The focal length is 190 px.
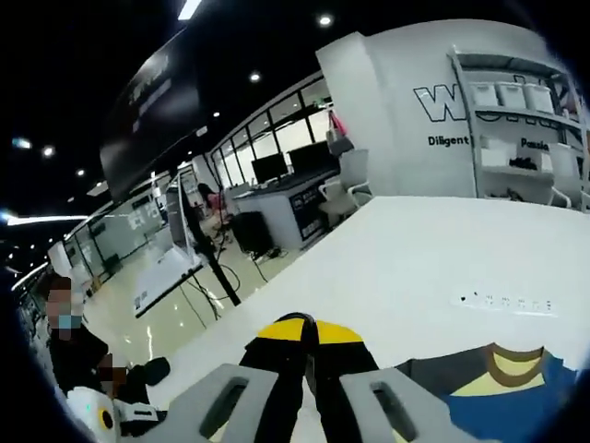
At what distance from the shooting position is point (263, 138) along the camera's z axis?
160.70 inches

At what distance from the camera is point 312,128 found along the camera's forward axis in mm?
3257

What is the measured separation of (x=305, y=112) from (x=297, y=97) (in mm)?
375

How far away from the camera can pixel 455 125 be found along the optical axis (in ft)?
4.888

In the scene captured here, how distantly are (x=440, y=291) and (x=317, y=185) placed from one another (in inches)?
80.06

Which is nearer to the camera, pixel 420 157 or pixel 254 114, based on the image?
pixel 420 157

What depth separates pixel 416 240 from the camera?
0.505 m

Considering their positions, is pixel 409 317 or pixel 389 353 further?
pixel 409 317

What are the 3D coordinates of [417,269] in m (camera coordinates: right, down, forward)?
(0.263, 0.090, 0.400)

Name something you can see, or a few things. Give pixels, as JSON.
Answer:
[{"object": "seated person", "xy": [74, 355]}, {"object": "collar", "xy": [502, 369]}]

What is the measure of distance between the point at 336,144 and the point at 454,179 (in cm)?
153.3

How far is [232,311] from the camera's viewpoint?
45.3 centimetres

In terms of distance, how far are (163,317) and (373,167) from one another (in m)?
3.225

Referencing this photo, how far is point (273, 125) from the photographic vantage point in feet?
12.225

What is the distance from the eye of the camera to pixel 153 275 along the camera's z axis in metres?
0.494

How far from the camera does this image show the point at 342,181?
2.171 m

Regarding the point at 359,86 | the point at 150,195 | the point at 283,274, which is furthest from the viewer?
the point at 150,195

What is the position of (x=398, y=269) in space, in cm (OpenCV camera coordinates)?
(22.2, 9.3, 42.3)
